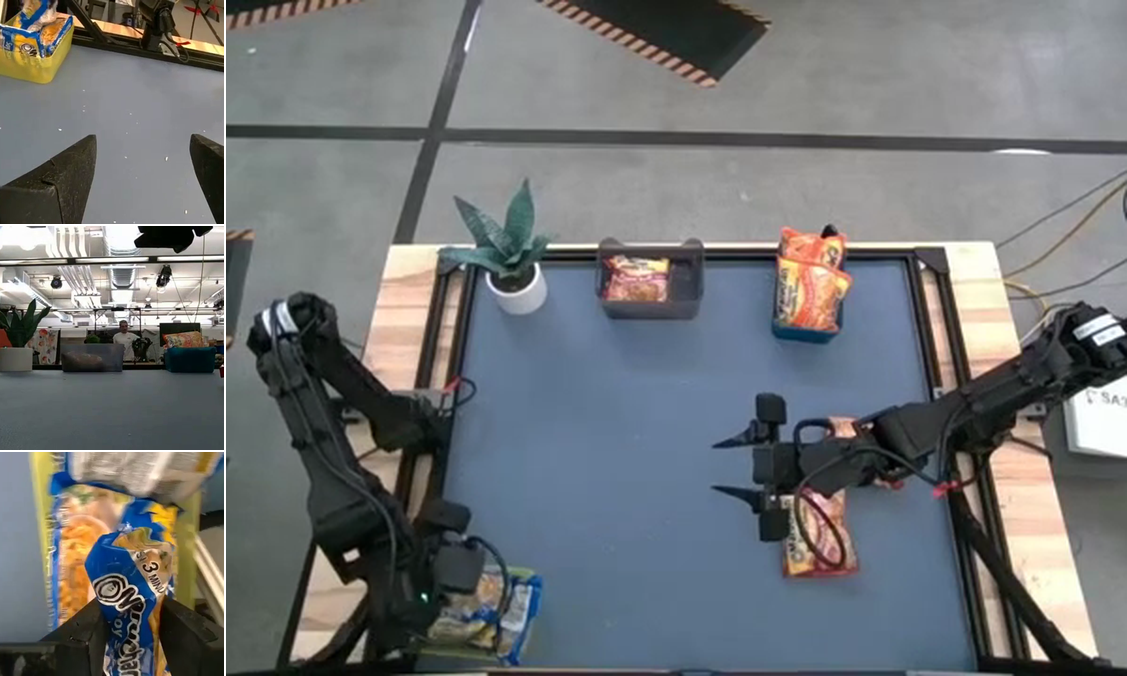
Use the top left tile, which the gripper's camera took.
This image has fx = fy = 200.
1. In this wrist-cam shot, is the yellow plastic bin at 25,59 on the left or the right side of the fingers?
left
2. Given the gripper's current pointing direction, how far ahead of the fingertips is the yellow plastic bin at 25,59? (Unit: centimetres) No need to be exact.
roughly 27 cm
